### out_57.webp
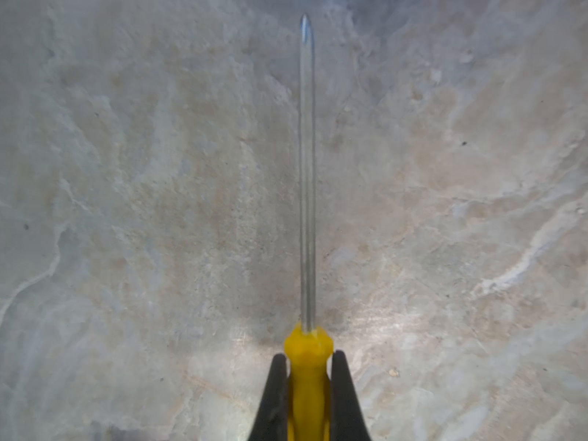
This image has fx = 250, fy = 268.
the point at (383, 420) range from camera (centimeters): 12.7
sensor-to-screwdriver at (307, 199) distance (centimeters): 11.9
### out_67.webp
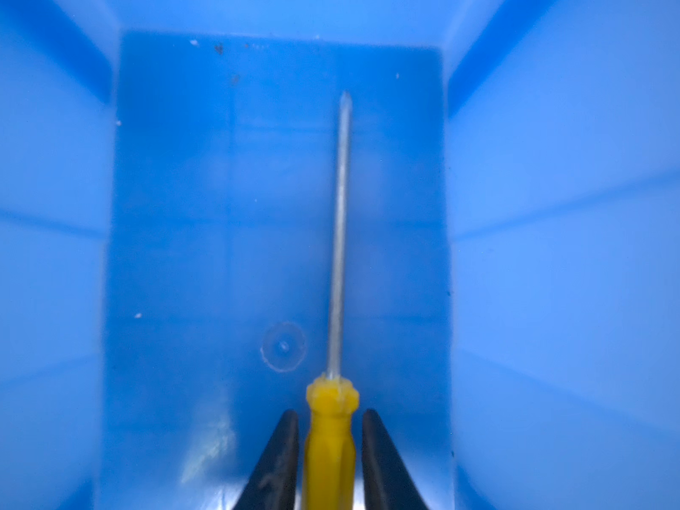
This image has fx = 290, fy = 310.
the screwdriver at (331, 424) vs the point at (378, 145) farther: point at (378, 145)
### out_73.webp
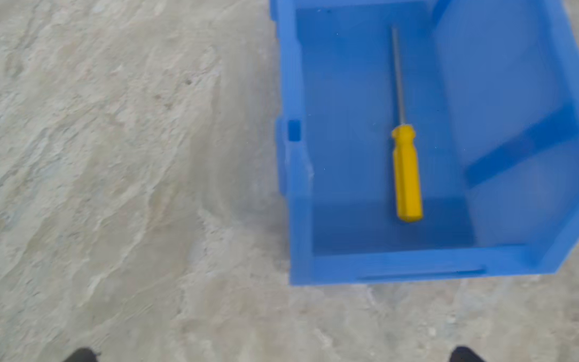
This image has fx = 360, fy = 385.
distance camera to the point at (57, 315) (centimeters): 26.0
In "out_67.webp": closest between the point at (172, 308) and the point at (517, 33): point at (517, 33)
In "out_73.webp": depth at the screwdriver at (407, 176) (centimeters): 27.1
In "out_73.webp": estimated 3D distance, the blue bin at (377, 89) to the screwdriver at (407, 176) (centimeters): 7.6
